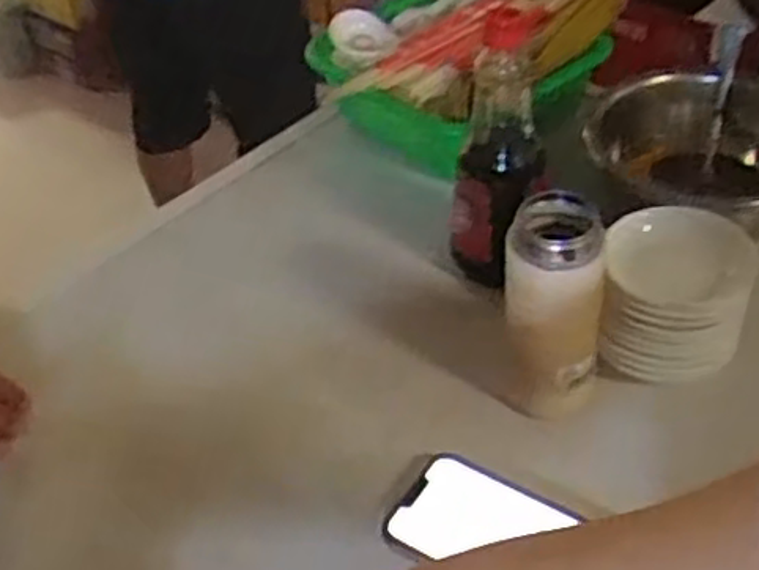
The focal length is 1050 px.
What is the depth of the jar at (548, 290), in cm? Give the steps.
Opposite edges: (556, 189), (550, 418)
True size ≈ 14.3 cm
Size in the image = √((556 - 550)² + (418 - 189)²) = 229 px
Depth = focal length × true size / size in the image = 1050 × 14.3 / 229 = 65.6 cm
